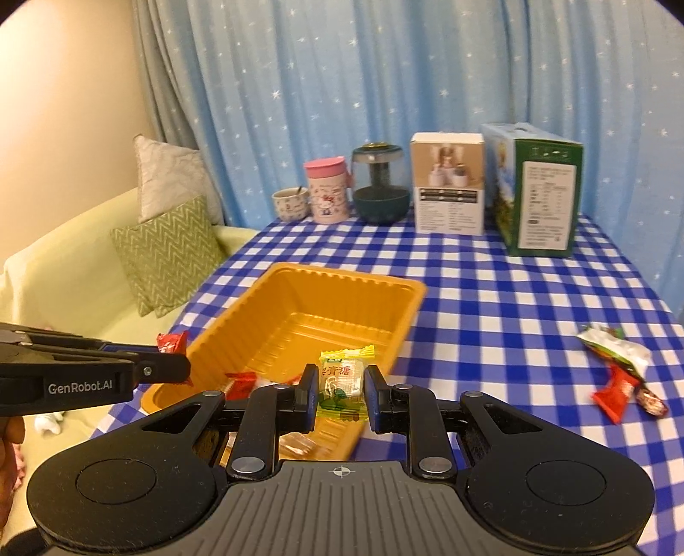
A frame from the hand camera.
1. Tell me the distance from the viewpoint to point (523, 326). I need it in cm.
36.7 cm.
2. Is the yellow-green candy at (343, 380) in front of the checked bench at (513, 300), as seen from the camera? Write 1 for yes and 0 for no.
1
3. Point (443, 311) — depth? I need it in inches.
16.3 in.
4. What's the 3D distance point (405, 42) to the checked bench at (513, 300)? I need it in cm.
72.1 cm.
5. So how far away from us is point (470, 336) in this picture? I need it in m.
0.370 m.
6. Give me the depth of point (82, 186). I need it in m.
1.022 m.
